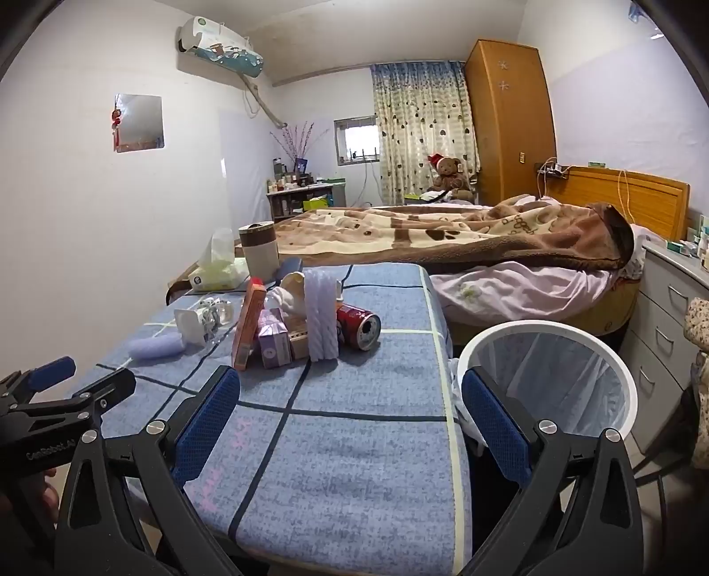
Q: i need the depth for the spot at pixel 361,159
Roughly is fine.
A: 271 centimeters
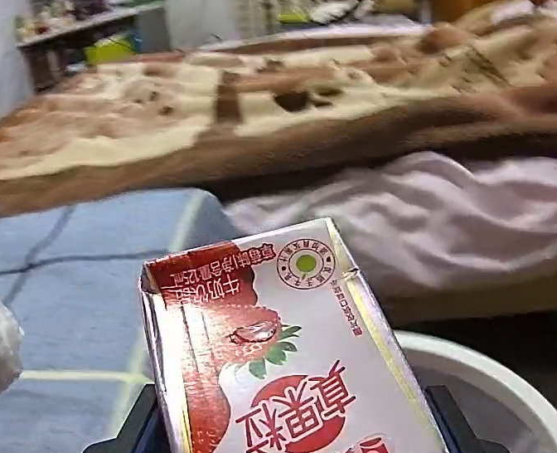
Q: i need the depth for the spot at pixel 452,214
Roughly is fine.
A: 61 centimeters
